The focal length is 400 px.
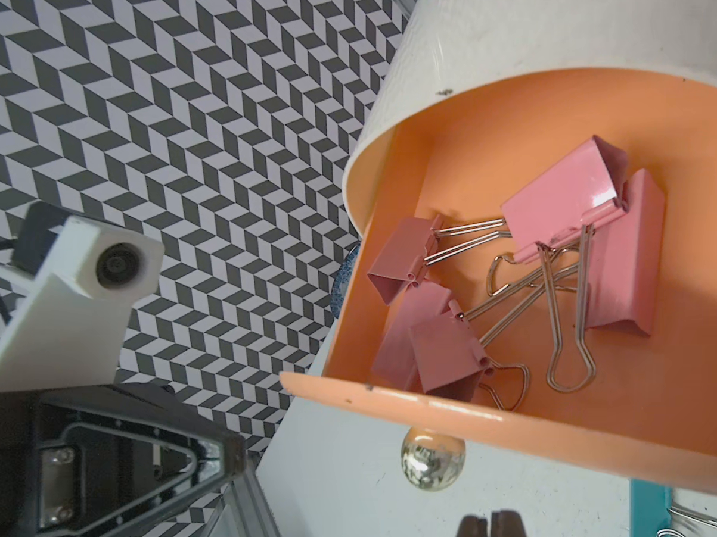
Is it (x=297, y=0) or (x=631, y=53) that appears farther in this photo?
(x=297, y=0)

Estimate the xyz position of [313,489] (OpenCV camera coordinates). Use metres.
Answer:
(-0.050, 0.254, 0.501)

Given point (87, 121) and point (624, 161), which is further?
point (87, 121)

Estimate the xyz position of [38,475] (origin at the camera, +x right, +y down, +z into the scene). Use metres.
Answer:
(-0.120, 0.077, 0.188)

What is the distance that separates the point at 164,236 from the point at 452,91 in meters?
0.55

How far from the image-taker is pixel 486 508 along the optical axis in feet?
1.00

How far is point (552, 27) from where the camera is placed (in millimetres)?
115

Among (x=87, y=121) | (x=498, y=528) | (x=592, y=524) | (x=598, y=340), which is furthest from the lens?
(x=87, y=121)

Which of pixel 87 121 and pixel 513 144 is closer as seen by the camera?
pixel 513 144

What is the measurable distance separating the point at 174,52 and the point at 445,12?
1.639 feet

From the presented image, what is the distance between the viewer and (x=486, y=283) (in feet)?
0.55

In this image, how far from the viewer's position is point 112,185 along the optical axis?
1.882 ft

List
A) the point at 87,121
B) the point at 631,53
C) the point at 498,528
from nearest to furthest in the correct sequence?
1. the point at 498,528
2. the point at 631,53
3. the point at 87,121

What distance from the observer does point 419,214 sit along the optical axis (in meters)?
0.22

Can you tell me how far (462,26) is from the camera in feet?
0.47

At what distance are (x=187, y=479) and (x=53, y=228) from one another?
0.12 meters

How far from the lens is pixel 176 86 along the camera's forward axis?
1.885 feet

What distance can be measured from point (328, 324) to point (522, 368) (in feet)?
1.97

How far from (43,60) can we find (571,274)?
1.936ft

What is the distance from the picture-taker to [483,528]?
0.253 feet

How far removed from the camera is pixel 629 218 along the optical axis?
120 mm

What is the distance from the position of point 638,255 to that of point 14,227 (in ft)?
2.06

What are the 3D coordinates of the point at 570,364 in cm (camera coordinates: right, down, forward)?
(7.7, 3.2, 12.9)
